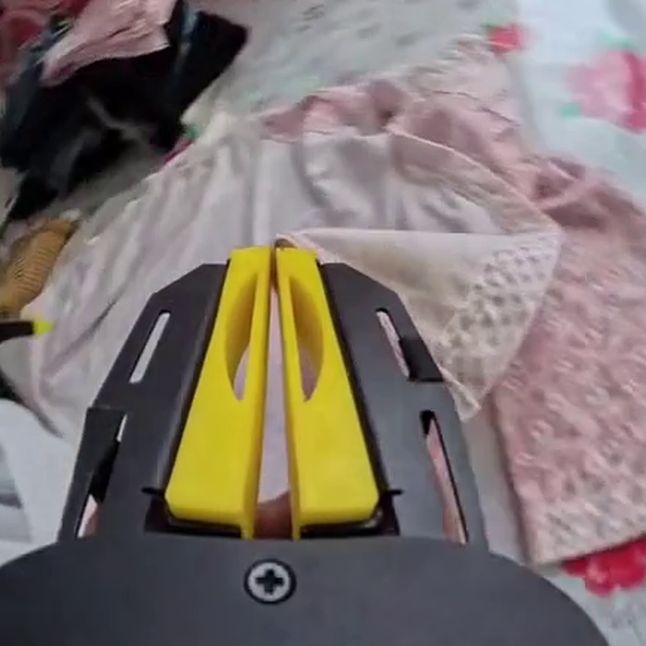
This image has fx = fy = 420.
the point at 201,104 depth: 0.726 m.
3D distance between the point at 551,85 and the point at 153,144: 0.700 m.
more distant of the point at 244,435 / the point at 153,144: The point at 153,144.
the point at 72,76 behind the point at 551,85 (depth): 0.251 m.
